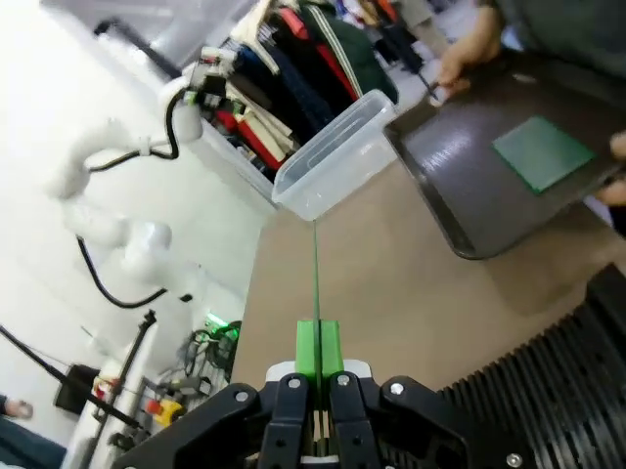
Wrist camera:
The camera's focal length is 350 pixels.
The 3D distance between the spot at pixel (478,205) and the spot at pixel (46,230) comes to 107.4 inches.
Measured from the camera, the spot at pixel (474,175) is 15.5 inches away.
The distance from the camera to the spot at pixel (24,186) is 73.9 inches.
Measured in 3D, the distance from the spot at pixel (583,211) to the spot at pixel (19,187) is 114.4 inches.
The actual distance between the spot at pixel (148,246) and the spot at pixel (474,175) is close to 31.8 inches.
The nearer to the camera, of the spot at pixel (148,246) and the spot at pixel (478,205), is the spot at pixel (478,205).
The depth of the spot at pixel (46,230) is 80.9 inches.
